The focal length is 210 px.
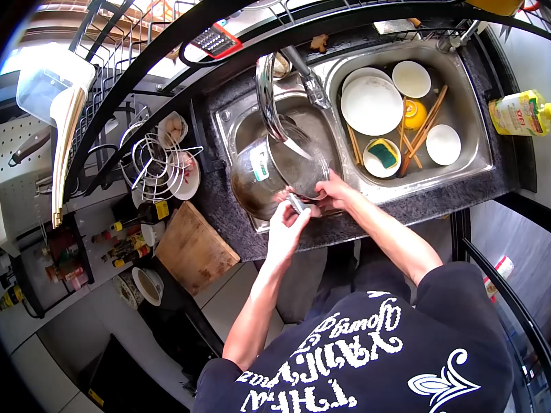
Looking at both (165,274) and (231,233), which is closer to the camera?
(231,233)

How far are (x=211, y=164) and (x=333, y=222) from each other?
38.8cm

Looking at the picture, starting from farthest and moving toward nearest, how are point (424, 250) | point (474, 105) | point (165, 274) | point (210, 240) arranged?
point (165, 274) > point (210, 240) > point (474, 105) > point (424, 250)

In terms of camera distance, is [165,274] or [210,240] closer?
[210,240]

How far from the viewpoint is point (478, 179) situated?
1.258ft

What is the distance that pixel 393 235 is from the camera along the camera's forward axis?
1.181ft

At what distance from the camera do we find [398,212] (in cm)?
50.3

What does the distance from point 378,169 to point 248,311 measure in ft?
1.82

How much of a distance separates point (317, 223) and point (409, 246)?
294mm

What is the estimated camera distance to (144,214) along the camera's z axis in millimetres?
717

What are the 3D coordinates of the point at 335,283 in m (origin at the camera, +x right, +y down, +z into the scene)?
(0.188, 0.246, 0.630)

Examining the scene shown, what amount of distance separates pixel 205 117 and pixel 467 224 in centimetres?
169.0

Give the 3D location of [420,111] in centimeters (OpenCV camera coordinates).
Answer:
(45.5, -30.7, 51.1)

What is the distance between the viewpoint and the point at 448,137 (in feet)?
1.58

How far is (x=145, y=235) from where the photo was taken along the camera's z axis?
0.79 metres

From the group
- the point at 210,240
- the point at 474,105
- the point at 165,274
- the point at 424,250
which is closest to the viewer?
the point at 424,250

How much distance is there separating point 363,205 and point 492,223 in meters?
1.51

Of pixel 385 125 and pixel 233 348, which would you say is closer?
pixel 233 348

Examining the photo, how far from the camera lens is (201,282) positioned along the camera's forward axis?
0.82 metres

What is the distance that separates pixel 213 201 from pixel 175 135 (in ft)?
0.89

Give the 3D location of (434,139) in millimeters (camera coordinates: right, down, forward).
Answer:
(491, -213, 504)

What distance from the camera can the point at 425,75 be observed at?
45.5 centimetres

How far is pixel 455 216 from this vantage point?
1060 millimetres
